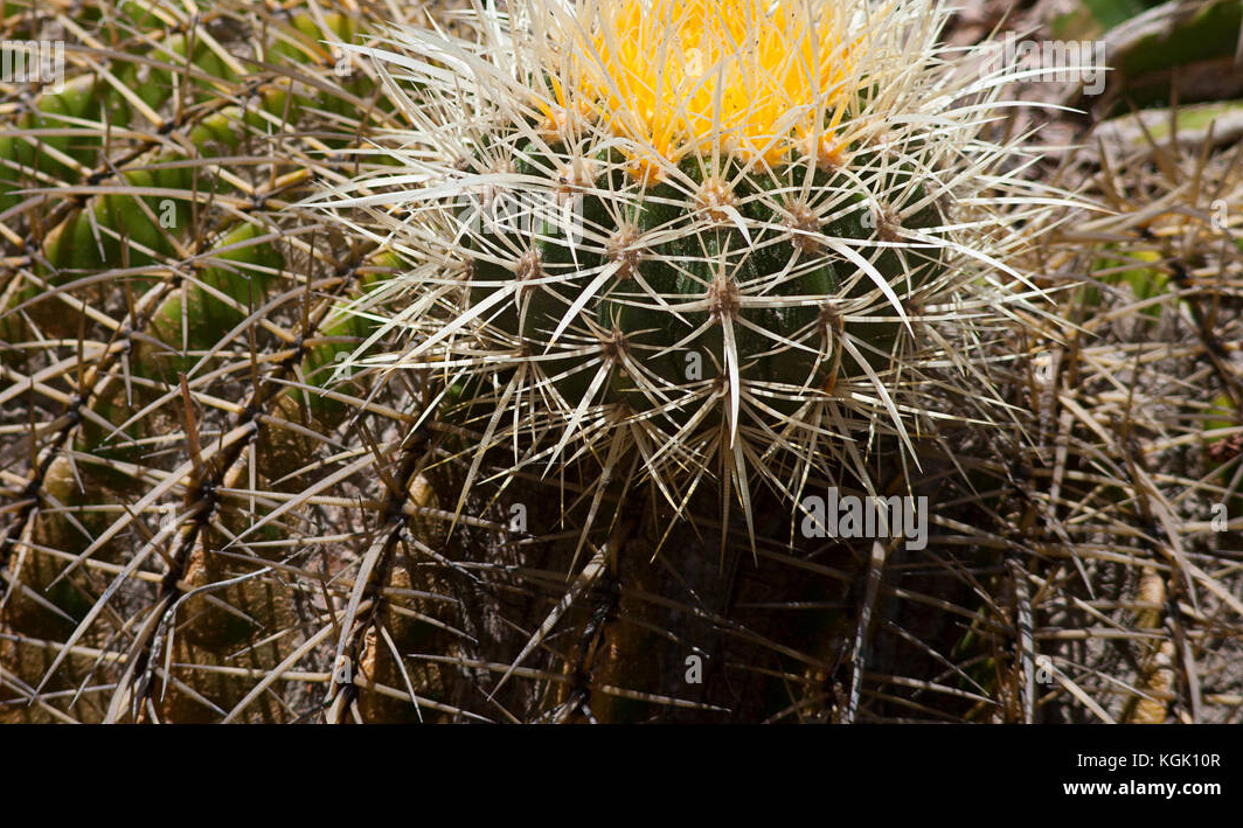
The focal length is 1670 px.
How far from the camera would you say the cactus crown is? around 36.0 centimetres
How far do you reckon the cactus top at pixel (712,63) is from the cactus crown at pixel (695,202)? around 4.0 centimetres
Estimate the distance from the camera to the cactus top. around 38.1 centimetres
